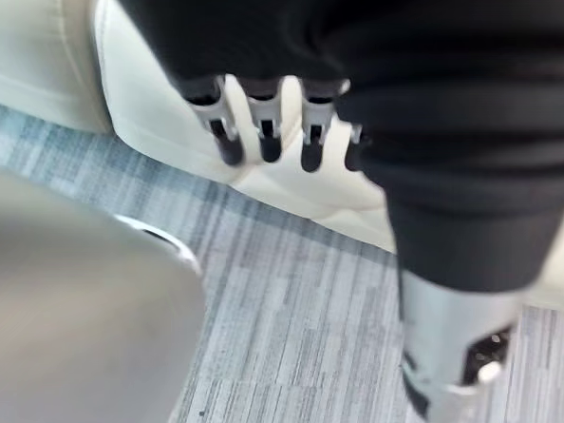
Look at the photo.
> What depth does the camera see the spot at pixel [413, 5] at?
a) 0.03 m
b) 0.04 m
b
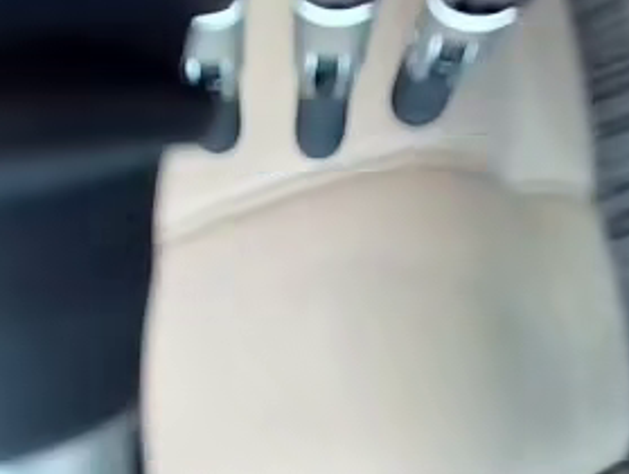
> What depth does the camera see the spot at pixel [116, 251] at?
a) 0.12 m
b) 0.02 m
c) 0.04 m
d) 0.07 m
d
